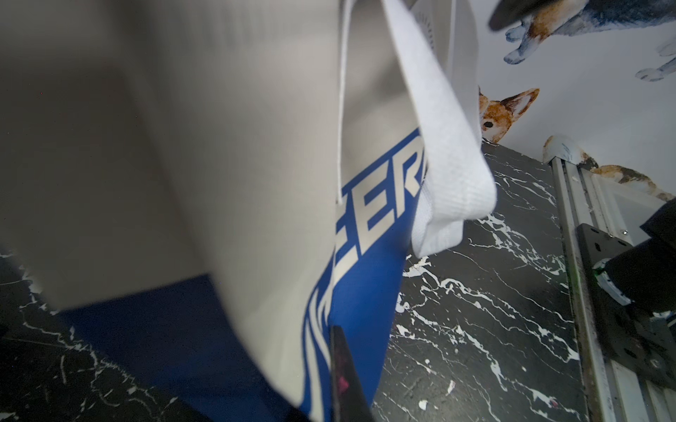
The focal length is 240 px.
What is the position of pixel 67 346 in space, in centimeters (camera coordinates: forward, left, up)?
(17.7, 19.8, -9.9)

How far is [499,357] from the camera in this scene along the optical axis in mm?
229

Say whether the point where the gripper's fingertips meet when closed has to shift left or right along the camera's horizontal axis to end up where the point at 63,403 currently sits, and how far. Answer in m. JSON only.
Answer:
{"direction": "left", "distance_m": 0.180}

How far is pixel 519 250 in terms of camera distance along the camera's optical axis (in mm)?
321

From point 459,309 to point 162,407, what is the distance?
272mm

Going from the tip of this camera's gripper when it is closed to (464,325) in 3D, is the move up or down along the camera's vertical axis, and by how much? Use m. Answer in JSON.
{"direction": "down", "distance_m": 0.065}

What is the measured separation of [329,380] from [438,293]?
231 mm

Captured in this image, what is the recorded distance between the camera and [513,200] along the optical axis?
39.0cm

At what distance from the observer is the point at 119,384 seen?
17.0cm

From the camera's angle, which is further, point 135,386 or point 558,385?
point 558,385

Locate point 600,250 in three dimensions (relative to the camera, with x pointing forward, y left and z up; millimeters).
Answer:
(328, -376, -59)

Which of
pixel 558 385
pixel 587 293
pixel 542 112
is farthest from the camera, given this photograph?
pixel 542 112

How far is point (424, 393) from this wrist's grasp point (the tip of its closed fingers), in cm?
16.5

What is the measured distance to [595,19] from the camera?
381mm

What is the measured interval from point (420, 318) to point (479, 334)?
0.06 meters

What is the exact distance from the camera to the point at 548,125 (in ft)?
1.59

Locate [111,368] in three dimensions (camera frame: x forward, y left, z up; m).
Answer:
(0.175, 0.163, -0.114)

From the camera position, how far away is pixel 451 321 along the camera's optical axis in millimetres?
244

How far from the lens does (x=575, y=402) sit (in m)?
0.22

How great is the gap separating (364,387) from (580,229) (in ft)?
1.36

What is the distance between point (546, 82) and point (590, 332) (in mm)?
421

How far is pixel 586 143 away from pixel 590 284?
1.077ft

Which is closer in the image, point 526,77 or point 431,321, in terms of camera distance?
point 431,321

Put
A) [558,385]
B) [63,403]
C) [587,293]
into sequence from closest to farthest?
[63,403]
[558,385]
[587,293]

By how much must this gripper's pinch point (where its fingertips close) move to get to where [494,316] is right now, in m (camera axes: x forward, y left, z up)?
(0.160, -0.177, -0.062)

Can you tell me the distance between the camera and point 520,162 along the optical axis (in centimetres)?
47.0

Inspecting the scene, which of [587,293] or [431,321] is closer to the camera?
[431,321]
